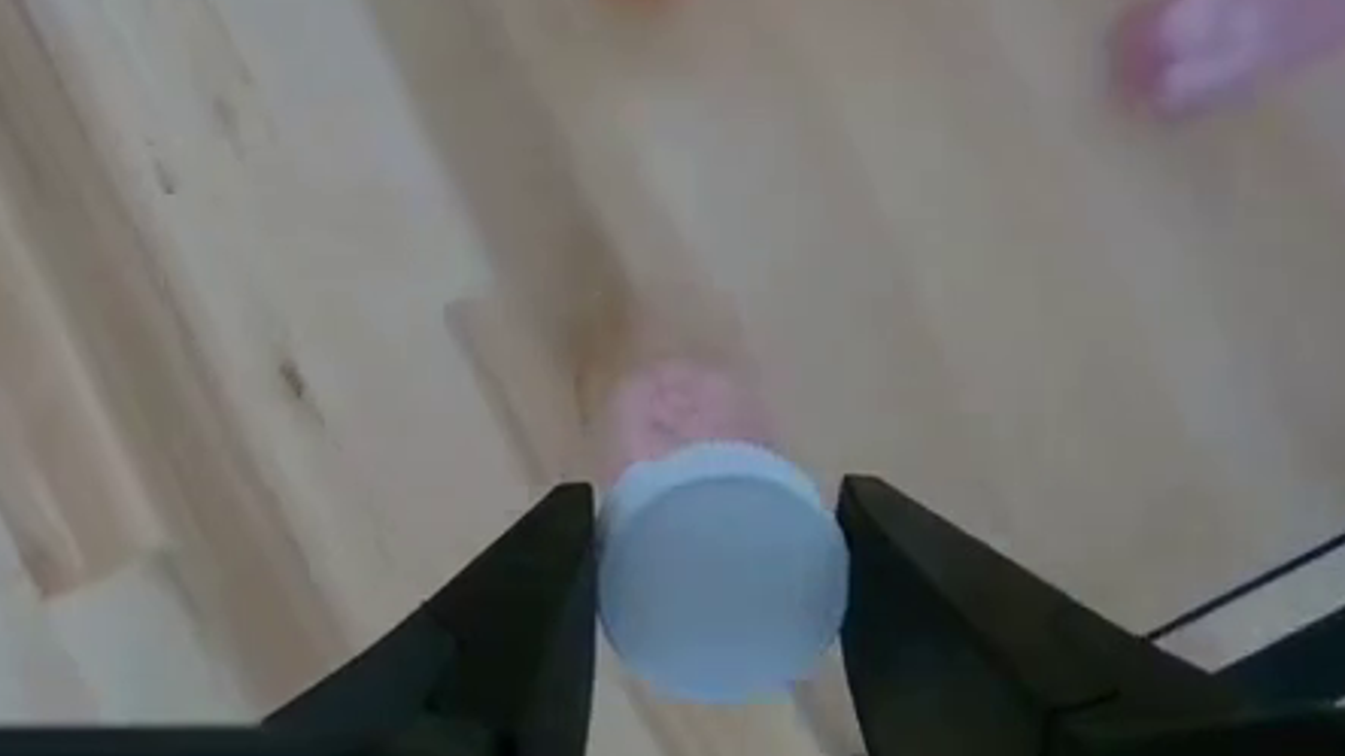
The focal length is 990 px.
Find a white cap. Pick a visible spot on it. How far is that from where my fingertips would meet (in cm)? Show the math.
Where the fingertips would meet: at (712, 523), depth ≈ 10.9 cm
White cap: at (727, 563), depth ≈ 9.7 cm
Ahead = object depth - fingertip depth = 9.7 - 10.9 = -1.2 cm
Right of the fingertips ≈ 0.0 cm
Down from the fingertips ≈ 0.2 cm
Distance = √(ahead² + right² + down²) = √((-1.2)² + 0.0² + 0.2²) = 1.2 cm
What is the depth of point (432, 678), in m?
0.063
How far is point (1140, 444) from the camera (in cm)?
16.8
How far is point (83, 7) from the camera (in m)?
0.309
